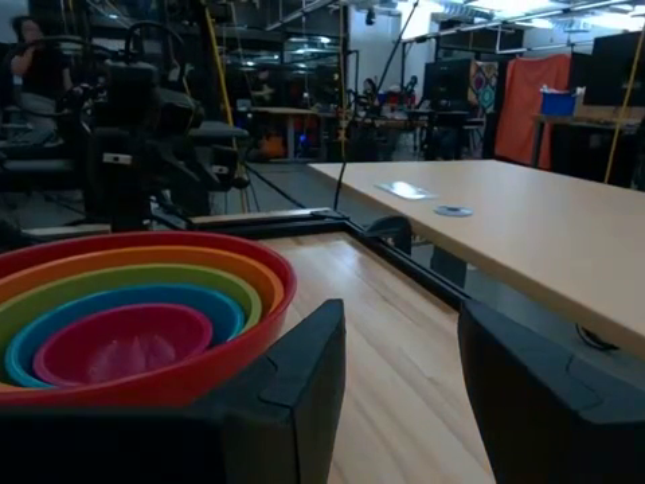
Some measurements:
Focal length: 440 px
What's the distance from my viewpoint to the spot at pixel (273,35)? 523.2 centimeters
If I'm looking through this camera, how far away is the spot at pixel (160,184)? 52.8 centimeters
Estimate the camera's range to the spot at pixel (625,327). 40.5 centimeters
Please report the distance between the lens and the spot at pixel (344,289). 57.7 centimeters
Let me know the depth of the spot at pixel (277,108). 498.5 centimeters
